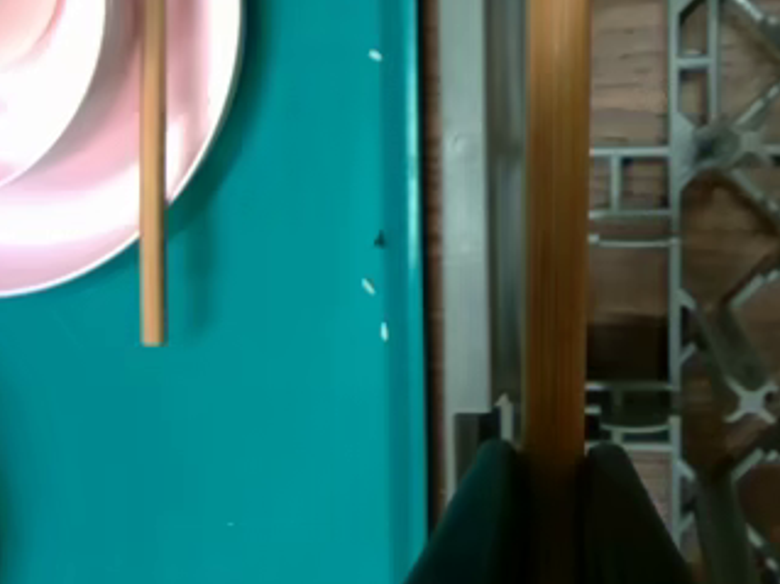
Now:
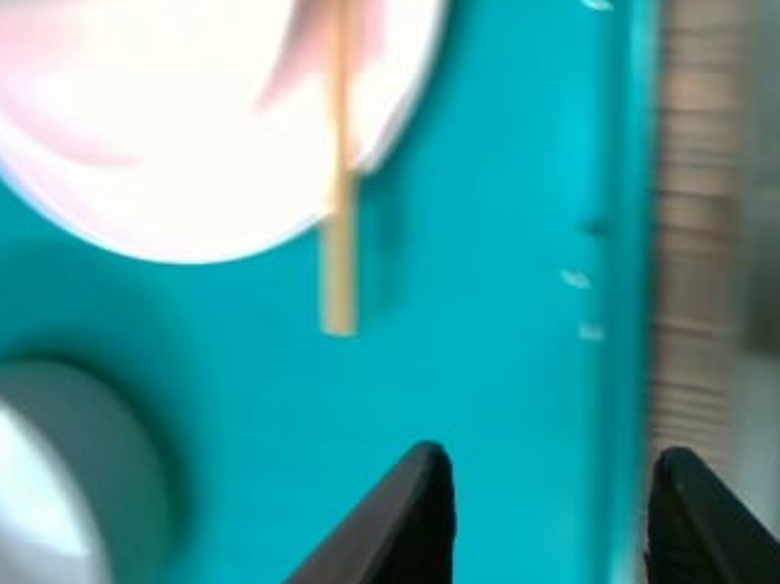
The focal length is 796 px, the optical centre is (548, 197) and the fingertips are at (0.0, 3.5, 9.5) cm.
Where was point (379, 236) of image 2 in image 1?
[191, 262]
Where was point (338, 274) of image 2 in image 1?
[150, 291]
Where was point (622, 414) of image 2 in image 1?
[412, 403]
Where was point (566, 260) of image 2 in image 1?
[361, 271]
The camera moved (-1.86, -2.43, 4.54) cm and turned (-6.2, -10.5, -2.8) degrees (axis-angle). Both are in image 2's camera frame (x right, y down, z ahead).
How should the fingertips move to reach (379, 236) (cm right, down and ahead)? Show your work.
Match in image 1: (191, 262)
Lens distortion: small
Corrected for the turn = (191, 262) rotated by (6.2, 10.5, 2.8) degrees = (355, 161)
Disparity in y = 161 - 236 = -75 px
Pixels from centre = 161 - 197 = -36 px
Depth = (focal length · move down - pixels from centre · move ahead) / disparity = (796 · (-2.43) - (-36) · 4.54) / (-75) = (-1934.28 - (-163.44)) / (-75) = -1770.84 / (-75) = 23.6 cm
Right of the camera = (x - centre x) · depth / focal length = (379 - 548) · 23.6 / 796 = -5.0 cm
Down from the camera = (y - centre y) · depth / focal length = (236 - 197) · 23.6 / 796 = 1.2 cm
From the fingertips = (right, down, depth) - fingertips = (-5.0, 1.2, 23.6) - (0.0, 3.5, 9.5) = (-5.0, -2.3, 14.1) cm
Would the fingertips close on that exact spot? no
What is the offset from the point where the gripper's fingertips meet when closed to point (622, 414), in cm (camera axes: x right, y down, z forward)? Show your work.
Match in image 1: (412, 403)
Lens distortion: small
Corrected for the turn = (412, 403) rotated by (6.2, 10.5, 2.8) degrees = (553, 308)
Disparity in y = 308 - 414 = -106 px
Pixels from centre = 308 - 197 = 111 px
Depth = (focal length · move down - pixels from centre · move ahead) / disparity = (796 · (-2.43) - 111 · 4.54) / (-106) = (-1934.28 - 503.94) / (-106) = -2438.22 / (-106) = 23.0 cm
Right of the camera = (x - centre x) · depth / focal length = (622 - 548) · 23.0 / 796 = 2.1 cm
Down from the camera = (y - centre y) · depth / focal length = (414 - 197) · 23.0 / 796 = 6.3 cm
From the fingertips = (right, down, depth) - fingertips = (2.1, 6.3, 23.0) - (0.0, 3.5, 9.5) = (2.1, 2.8, 13.5) cm
Would the fingertips close on that exact spot? no
